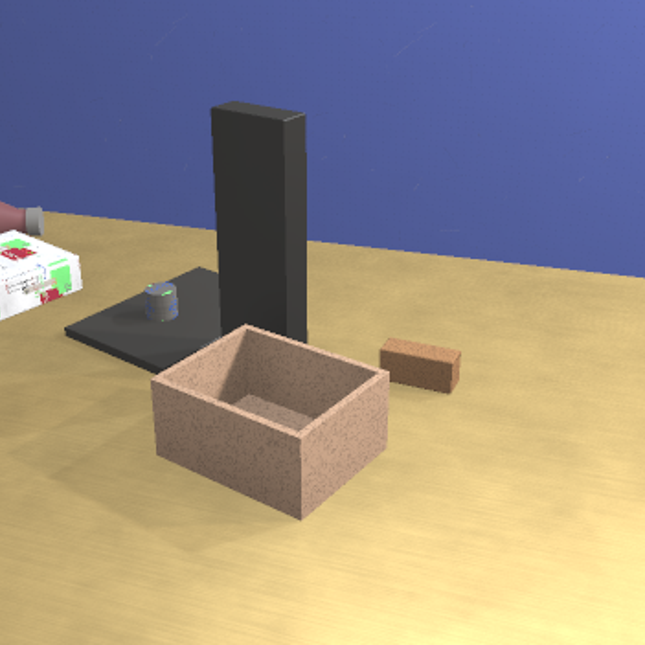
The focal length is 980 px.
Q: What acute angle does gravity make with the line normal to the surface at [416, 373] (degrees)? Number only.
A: 90
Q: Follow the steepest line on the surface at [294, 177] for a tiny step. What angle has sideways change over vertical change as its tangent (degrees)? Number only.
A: 0
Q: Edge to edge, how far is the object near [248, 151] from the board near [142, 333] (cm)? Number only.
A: 2.1
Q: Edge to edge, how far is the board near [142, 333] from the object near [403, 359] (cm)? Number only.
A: 13.2
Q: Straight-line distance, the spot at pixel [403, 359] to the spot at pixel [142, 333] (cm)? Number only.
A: 22.6
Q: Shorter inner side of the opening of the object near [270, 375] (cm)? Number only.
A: 9.0
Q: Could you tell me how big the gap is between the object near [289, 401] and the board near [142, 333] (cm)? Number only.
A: 7.1
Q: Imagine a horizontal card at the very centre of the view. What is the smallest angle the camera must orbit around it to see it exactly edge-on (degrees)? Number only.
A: 26
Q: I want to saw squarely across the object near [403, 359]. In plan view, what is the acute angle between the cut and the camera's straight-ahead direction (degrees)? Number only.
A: 23
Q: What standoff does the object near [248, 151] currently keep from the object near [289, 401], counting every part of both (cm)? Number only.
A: 2.7
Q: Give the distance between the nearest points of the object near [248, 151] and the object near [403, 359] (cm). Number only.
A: 5.7
